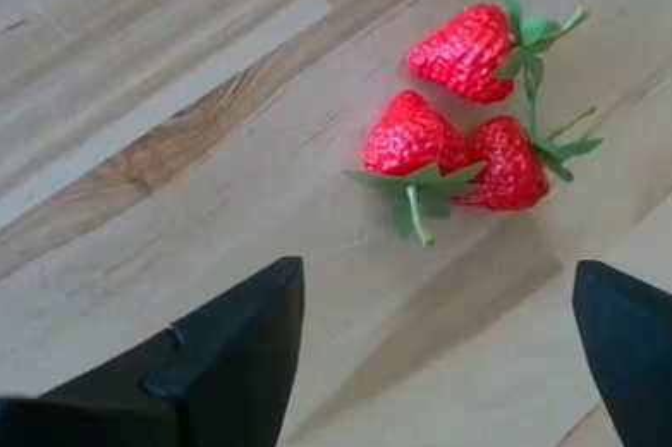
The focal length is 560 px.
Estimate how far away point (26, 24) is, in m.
0.157
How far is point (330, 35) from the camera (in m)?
0.184
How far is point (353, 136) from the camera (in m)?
0.186
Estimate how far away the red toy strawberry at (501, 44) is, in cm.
18.2
